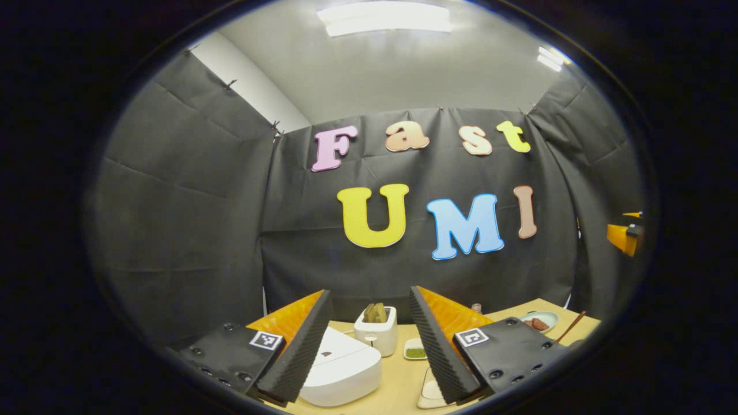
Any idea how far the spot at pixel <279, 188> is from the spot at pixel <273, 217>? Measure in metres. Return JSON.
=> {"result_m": 0.214}
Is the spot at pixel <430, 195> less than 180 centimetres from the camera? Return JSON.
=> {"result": true}
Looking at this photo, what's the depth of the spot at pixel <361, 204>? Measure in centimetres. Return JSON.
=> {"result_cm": 88.8}
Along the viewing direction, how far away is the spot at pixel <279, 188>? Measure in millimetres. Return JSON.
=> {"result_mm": 1040}
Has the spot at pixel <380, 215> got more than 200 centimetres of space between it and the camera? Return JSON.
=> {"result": false}
